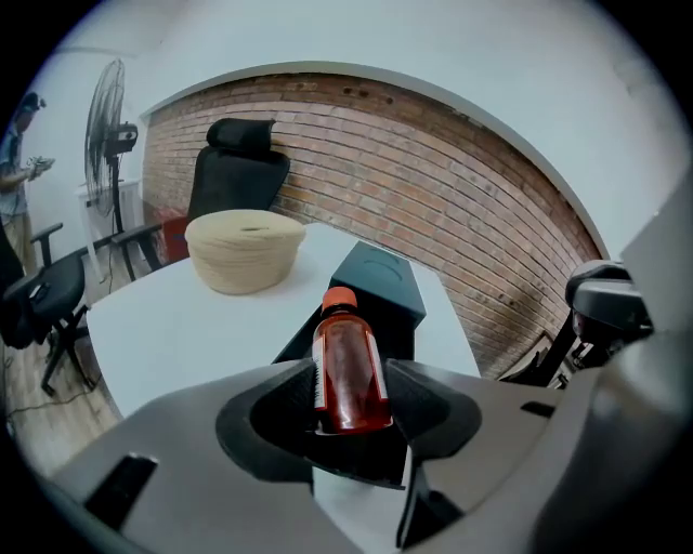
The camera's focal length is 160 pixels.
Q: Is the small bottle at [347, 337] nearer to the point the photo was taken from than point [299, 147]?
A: Yes.
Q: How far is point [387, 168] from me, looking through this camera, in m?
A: 0.611 m.
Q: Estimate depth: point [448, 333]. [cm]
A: 32.7 cm.
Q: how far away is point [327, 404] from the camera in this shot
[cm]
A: 7.6 cm.
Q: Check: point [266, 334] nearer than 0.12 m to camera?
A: No.
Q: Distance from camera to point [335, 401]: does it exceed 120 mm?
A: No.
